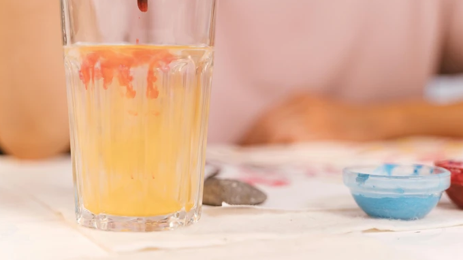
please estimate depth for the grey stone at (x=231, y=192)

That's 51.3 cm.

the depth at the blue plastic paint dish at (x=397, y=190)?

Estimated at 47.1 cm.

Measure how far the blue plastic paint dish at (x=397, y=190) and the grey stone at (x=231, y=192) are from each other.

Around 10.2 cm.

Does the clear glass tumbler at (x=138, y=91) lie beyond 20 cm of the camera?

yes

